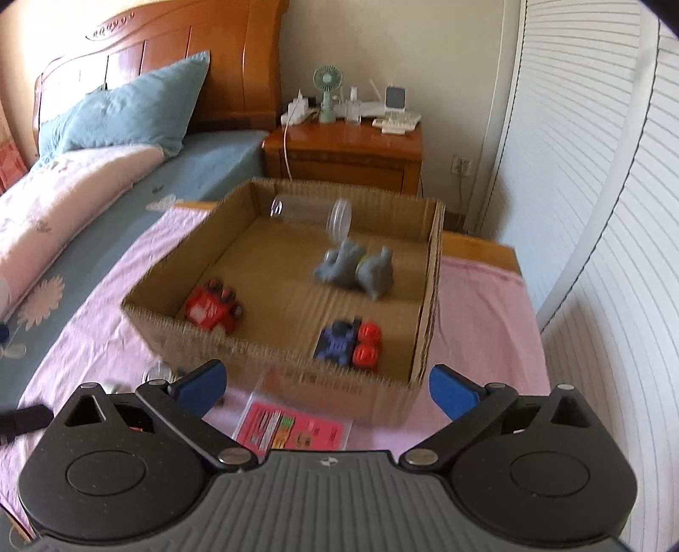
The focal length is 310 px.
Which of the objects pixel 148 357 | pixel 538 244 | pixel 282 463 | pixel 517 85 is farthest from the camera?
pixel 517 85

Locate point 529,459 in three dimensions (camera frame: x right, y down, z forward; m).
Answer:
(0.041, 0.035, 0.049)

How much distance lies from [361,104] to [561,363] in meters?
1.007

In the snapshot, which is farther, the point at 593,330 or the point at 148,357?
the point at 593,330

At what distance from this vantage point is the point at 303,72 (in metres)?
0.991

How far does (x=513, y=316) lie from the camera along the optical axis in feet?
1.028

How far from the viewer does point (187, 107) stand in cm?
86.4

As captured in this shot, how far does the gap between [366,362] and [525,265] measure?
2.502 ft

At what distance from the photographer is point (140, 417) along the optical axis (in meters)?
0.075

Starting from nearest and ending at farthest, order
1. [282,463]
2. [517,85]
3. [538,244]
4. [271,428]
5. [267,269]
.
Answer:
[282,463] → [271,428] → [267,269] → [538,244] → [517,85]

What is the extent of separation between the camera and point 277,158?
0.887 metres

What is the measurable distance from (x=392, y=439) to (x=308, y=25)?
4.171ft

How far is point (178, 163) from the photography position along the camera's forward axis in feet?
2.721

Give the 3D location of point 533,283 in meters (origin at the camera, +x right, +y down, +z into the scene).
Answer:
(0.532, -0.021, 0.706)

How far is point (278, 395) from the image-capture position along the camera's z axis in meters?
0.240

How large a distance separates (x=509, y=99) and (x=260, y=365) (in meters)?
1.223

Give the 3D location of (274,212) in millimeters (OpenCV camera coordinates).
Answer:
(-67, -96, 369)

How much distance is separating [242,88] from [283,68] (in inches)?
8.03

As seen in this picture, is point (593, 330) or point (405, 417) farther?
point (593, 330)

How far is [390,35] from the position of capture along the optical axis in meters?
0.847

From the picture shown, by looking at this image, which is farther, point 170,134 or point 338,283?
point 170,134

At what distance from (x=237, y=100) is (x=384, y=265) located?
3.300 ft

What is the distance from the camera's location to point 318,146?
2.760ft
